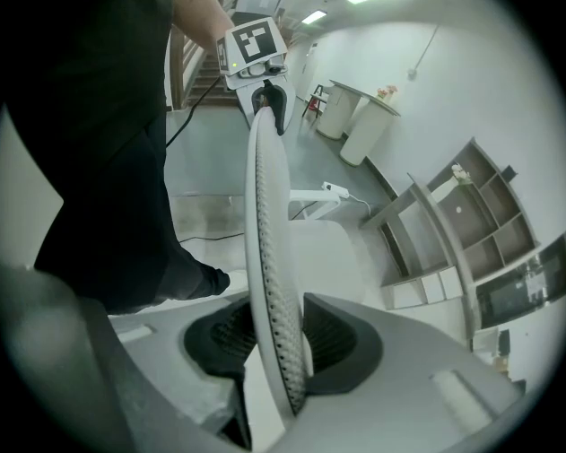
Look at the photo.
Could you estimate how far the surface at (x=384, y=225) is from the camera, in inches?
Approx. 54.4 inches

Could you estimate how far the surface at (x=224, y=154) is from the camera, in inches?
Approx. 39.6 inches

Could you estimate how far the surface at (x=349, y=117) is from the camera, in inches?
Approx. 59.3 inches

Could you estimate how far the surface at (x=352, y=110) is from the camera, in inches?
Approx. 55.3 inches

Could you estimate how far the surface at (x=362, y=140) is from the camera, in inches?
Approx. 47.0 inches

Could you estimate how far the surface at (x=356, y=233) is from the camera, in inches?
Approx. 50.5 inches

